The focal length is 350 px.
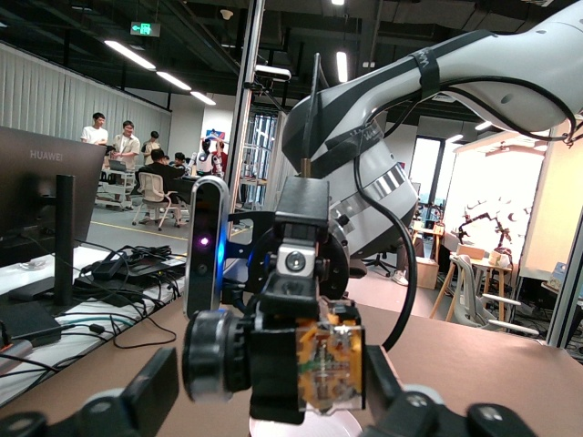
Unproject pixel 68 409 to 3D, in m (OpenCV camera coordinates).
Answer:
(-0.360, 0.298, 0.558)

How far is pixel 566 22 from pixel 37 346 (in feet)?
3.345

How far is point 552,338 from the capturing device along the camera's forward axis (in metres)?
1.163

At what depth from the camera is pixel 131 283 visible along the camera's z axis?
42.85 inches

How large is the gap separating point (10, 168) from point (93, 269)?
0.410 m

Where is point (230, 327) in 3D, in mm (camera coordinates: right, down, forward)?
(-27, 45, 152)

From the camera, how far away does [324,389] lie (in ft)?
0.469

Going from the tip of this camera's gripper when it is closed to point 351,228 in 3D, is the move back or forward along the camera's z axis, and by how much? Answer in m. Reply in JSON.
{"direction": "forward", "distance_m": 0.242}

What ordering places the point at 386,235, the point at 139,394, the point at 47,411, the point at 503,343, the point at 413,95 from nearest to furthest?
the point at 139,394 < the point at 386,235 < the point at 413,95 < the point at 47,411 < the point at 503,343

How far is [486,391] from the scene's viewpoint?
0.803 m

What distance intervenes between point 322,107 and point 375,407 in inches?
13.94

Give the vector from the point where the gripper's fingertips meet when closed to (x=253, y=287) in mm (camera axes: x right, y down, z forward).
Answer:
(-20, -14, 99)

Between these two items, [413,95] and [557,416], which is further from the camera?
[557,416]

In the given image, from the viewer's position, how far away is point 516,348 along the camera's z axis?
1094 millimetres

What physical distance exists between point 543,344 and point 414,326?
43.1cm

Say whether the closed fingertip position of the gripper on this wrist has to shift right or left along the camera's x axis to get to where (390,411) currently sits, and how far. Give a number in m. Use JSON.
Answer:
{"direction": "right", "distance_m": 0.038}

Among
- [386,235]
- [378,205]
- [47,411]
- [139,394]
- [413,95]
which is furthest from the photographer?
[47,411]

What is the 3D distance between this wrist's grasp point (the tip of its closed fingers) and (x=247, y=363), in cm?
2.0

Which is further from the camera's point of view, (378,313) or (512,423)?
(378,313)

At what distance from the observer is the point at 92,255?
1.330 m

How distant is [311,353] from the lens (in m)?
0.144

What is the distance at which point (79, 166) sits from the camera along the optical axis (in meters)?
1.038

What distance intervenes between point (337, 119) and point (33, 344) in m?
0.758

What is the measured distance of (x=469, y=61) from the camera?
42.1 cm

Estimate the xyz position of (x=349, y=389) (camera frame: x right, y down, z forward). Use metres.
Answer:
(0.022, 0.068, 0.143)

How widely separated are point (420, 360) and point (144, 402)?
0.922 meters

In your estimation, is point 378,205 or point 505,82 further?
point 505,82
